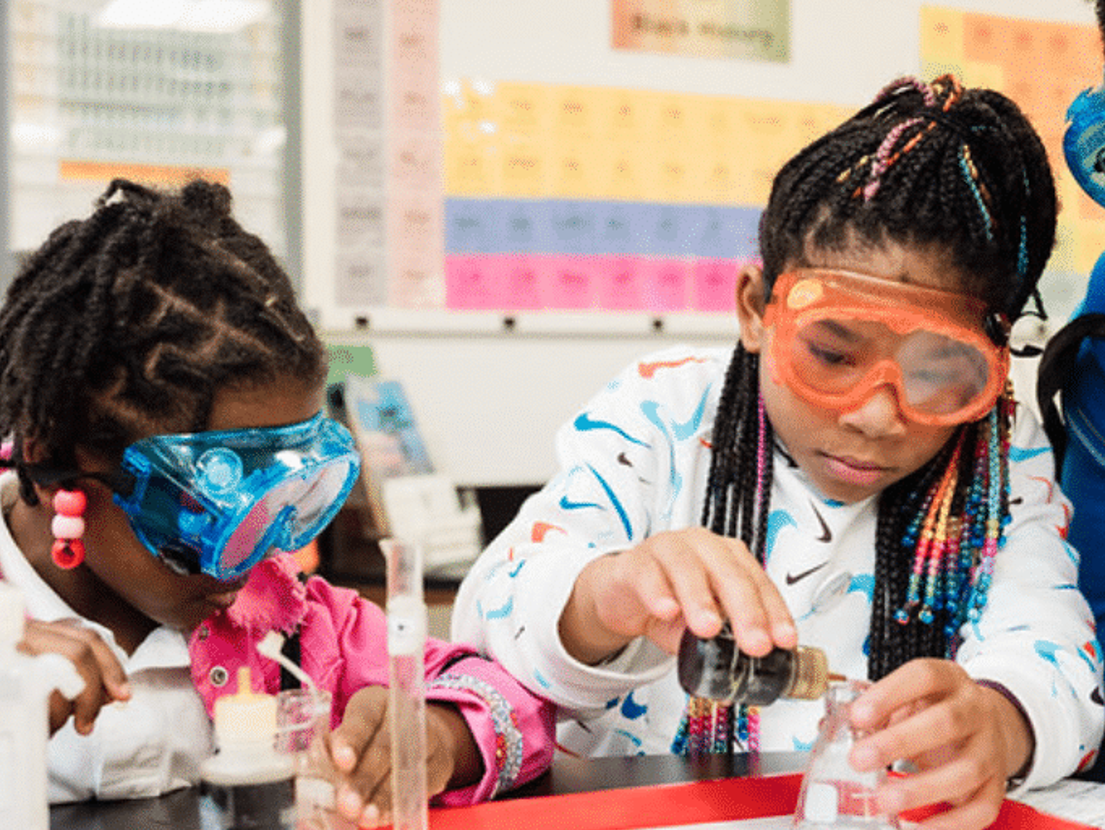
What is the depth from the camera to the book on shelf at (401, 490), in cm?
269.7
